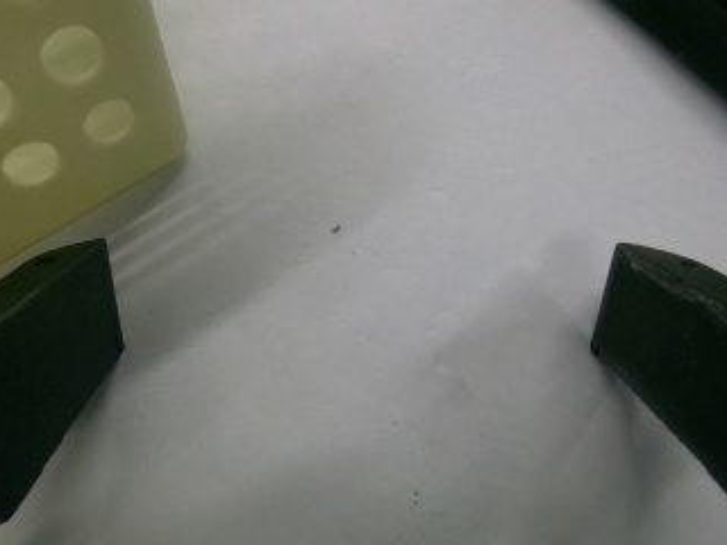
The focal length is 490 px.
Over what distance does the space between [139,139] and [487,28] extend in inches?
3.82

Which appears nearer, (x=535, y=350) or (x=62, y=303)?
(x=62, y=303)

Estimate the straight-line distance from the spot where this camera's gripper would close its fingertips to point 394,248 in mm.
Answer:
10

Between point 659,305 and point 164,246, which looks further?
point 164,246

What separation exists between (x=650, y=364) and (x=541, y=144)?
0.064 meters

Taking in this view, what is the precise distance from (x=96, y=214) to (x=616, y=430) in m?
0.113

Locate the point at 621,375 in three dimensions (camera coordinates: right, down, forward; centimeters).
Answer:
(4.4, 1.8, 8.8)

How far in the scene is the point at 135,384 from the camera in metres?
0.089

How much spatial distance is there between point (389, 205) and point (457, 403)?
44 millimetres

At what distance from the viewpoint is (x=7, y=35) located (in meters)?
0.063

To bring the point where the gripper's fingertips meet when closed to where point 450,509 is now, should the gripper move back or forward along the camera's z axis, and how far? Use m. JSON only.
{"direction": "back", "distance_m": 0.021}

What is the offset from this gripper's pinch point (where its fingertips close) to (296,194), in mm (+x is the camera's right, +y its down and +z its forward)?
(-11, -13, 2)

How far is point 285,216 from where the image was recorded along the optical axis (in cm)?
10.7

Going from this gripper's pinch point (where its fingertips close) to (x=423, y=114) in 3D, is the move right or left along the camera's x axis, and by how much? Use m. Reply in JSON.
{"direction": "right", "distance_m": 0.018}

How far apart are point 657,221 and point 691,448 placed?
6.3 centimetres

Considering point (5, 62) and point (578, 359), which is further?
point (578, 359)

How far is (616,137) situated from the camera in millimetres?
125

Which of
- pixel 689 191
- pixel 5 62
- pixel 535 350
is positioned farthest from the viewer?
pixel 689 191

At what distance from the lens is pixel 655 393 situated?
75 mm

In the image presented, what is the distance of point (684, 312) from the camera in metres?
0.067

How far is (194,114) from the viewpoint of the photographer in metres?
0.116

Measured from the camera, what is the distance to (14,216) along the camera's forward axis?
0.285ft

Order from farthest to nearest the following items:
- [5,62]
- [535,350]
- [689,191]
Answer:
[689,191] → [535,350] → [5,62]

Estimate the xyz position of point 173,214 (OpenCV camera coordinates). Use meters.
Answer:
(-0.041, -0.013, 0.104)

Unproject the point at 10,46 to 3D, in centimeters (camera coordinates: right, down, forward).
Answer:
(-4.9, -3.1, 6.4)

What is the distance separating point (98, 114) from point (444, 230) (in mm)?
71

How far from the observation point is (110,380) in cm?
9.0
